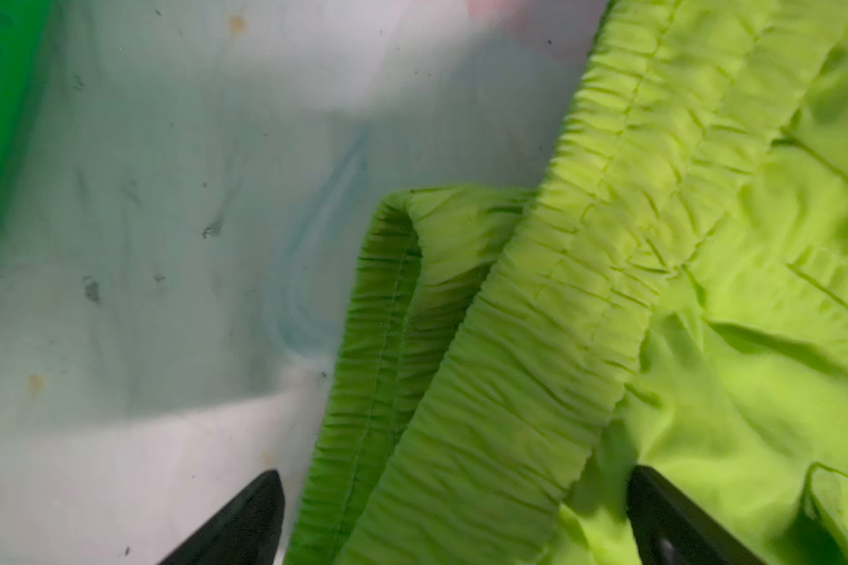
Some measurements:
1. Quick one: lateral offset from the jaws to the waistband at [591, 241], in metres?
Right 0.032 metres.
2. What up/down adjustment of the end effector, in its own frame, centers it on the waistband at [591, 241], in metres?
Up 0.058 metres.
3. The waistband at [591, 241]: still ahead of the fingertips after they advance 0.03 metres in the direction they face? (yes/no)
No.
